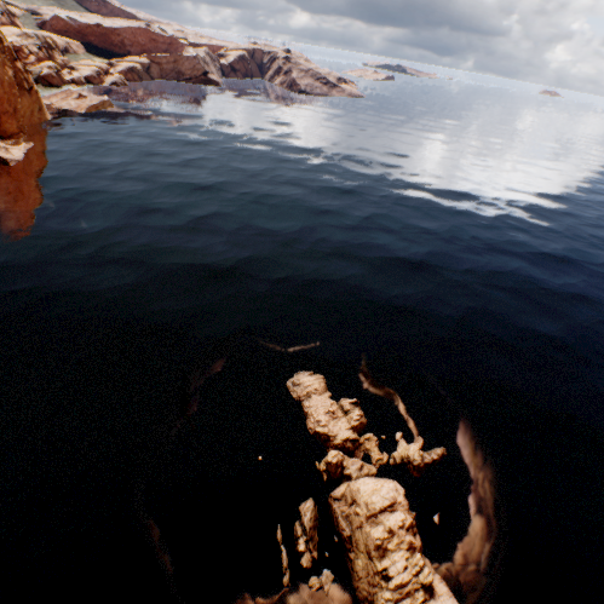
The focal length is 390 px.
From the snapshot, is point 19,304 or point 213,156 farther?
point 213,156

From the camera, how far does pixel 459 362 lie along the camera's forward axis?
93.9 ft

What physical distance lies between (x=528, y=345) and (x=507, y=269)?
13.2 meters

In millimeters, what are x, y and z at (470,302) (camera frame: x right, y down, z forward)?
(15421, -61, 35464)

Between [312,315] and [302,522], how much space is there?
616 inches

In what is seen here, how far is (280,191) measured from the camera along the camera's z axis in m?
51.3

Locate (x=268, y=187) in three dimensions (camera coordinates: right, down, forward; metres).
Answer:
(-4.62, -15.76, 52.15)

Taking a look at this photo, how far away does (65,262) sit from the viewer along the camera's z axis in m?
32.2

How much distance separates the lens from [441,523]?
19146 millimetres

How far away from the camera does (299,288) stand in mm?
33544

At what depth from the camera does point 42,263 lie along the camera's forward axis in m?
31.6

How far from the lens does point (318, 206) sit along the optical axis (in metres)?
49.0

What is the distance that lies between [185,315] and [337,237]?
793 inches

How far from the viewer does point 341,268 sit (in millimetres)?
37304

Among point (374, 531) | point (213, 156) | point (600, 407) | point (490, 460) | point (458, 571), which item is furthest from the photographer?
point (213, 156)

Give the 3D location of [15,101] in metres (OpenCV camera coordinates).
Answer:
(-40.27, -28.28, 53.29)

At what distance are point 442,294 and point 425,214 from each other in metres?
19.6

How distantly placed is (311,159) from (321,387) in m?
51.0

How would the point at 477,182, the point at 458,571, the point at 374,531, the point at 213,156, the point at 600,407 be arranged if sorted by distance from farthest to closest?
the point at 477,182 > the point at 213,156 > the point at 600,407 > the point at 458,571 > the point at 374,531

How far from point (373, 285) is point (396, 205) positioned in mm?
22070

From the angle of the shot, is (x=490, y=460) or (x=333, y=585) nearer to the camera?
(x=333, y=585)

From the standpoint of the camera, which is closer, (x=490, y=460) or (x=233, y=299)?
(x=490, y=460)

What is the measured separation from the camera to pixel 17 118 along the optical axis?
54.2 metres
